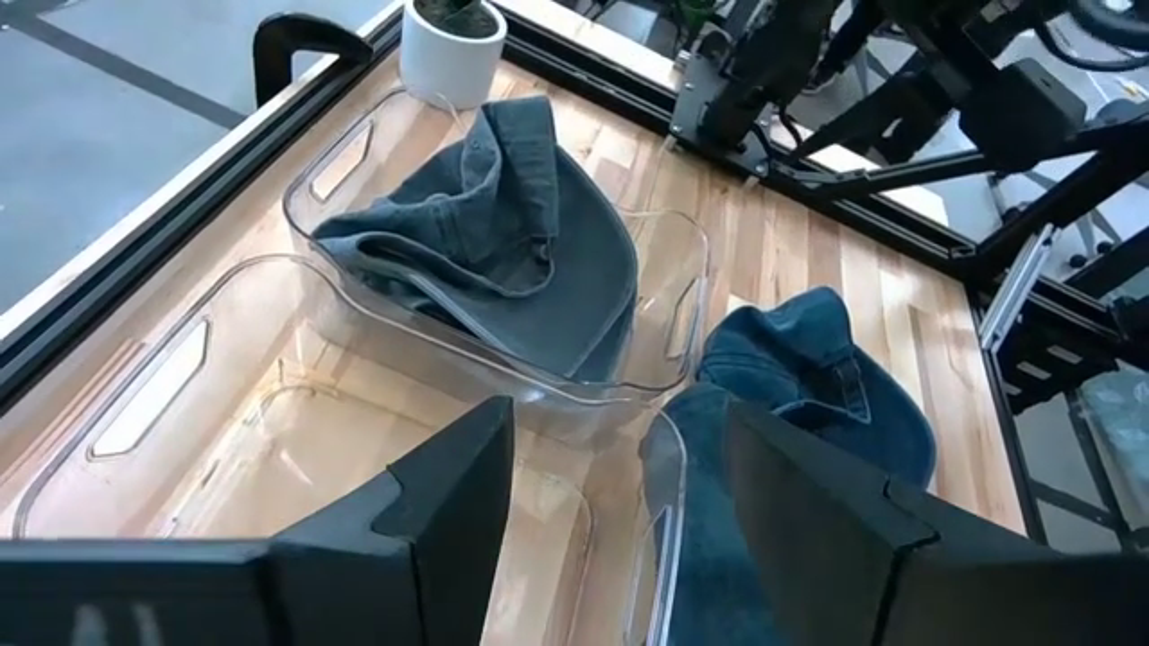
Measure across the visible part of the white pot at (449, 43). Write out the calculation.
Physical span: about 9.6 cm
Edges: (401, 55), (499, 55)
Span in pixels = 499 - 401 = 98 px
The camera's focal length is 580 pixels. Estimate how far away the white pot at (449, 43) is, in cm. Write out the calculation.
Distance from the camera = focal length * physical span / span in pixels = 580 * 9.6 / 98 = 56.8 cm
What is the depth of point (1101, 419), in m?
2.319
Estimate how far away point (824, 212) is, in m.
0.737
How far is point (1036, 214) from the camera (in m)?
0.663
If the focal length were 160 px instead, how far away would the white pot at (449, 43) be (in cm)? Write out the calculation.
Distance from the camera = focal length * physical span / span in pixels = 160 * 9.6 / 98 = 15.7 cm
